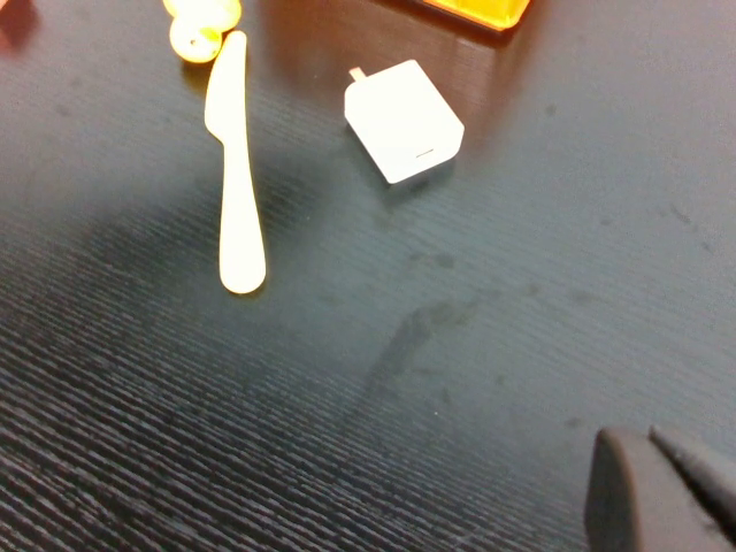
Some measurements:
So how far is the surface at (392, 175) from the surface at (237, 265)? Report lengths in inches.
4
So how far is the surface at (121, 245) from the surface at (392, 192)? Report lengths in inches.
6
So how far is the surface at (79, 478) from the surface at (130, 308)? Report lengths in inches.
3
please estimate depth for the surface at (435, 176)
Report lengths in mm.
389
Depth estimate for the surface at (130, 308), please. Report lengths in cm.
35
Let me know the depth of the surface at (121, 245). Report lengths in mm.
364
